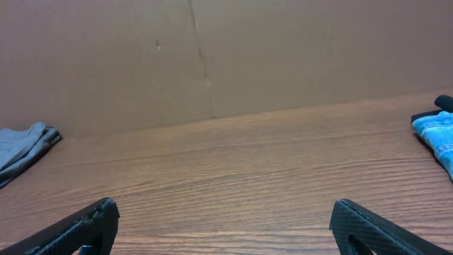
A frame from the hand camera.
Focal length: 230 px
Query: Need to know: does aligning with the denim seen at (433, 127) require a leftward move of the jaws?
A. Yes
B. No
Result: B.
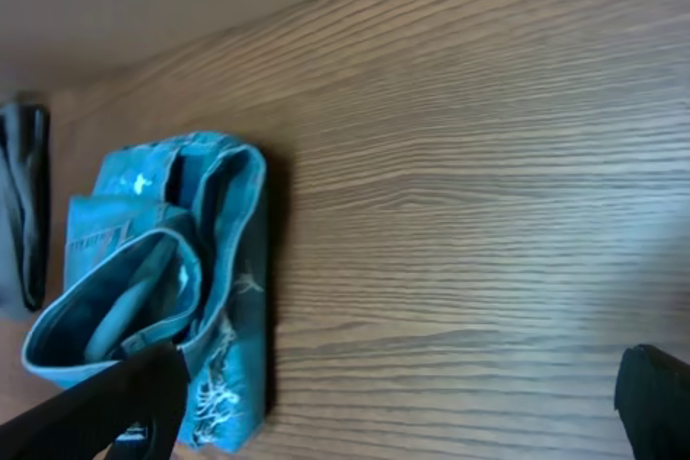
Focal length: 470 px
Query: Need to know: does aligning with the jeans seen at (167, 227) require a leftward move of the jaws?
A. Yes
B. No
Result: A.
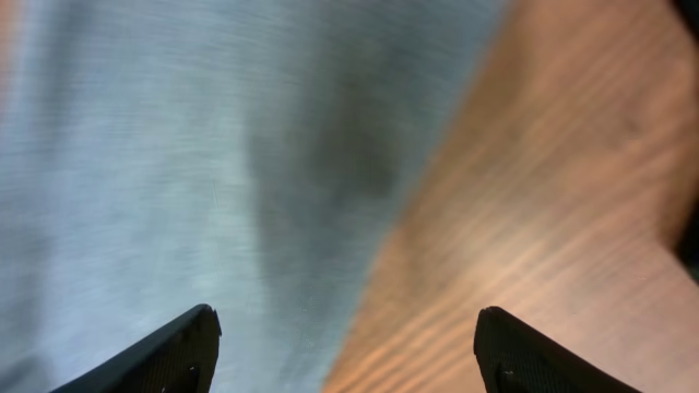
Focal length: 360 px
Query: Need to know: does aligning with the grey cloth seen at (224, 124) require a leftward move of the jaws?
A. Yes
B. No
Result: A.
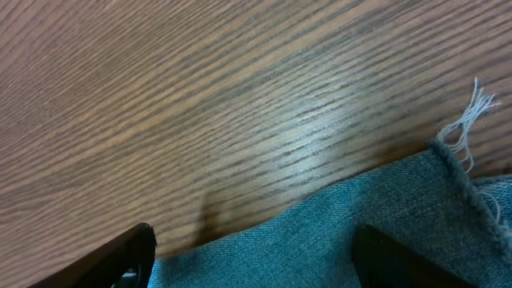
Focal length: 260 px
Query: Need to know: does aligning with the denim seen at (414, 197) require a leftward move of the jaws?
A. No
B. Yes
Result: A.
